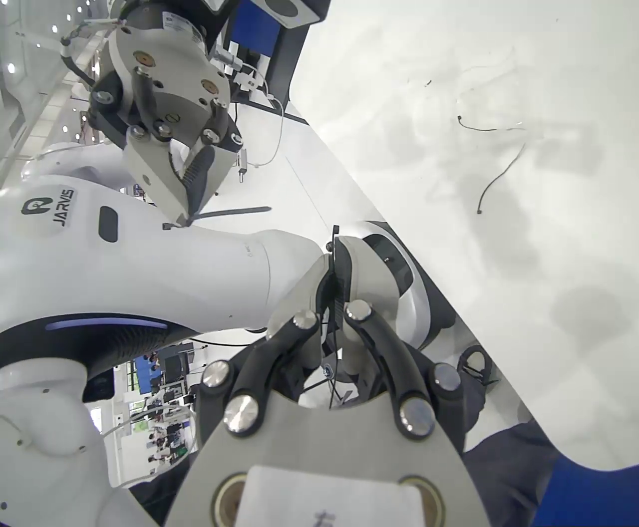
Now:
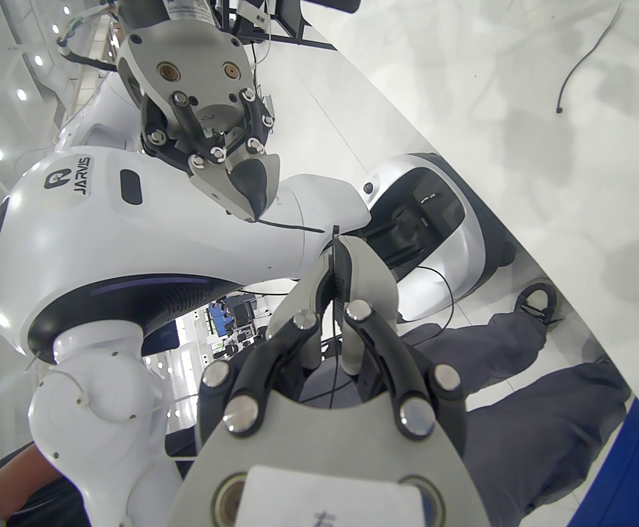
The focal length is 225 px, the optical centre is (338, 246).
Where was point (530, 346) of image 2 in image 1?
[472, 406]
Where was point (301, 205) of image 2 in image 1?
[269, 258]
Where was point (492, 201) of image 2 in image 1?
[432, 270]
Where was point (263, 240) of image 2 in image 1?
[232, 285]
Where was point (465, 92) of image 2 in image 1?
[412, 189]
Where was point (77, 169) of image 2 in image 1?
[59, 200]
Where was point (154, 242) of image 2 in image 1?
[119, 279]
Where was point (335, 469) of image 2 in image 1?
on the gripper
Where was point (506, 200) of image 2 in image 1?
[441, 271]
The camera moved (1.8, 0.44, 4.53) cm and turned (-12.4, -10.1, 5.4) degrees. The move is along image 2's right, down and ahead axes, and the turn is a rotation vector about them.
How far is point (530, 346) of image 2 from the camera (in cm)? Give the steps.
In image 1: (472, 406)
Lens distortion: small
With the camera's turn undone = (472, 406) rotated by (12.4, 10.1, -5.4) degrees = (524, 342)
Parallax in x = 524 - 530 = -6 px, too small to triangulate
Estimated depth ~ 64.2 cm
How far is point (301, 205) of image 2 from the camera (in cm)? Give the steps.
In image 1: (269, 258)
Lens distortion: small
With the camera's turn undone = (269, 258) rotated by (12.4, 10.1, -5.4) degrees = (309, 214)
Parallax in y = 214 - 205 = 9 px, too small to triangulate
Estimated depth ~ 46.4 cm
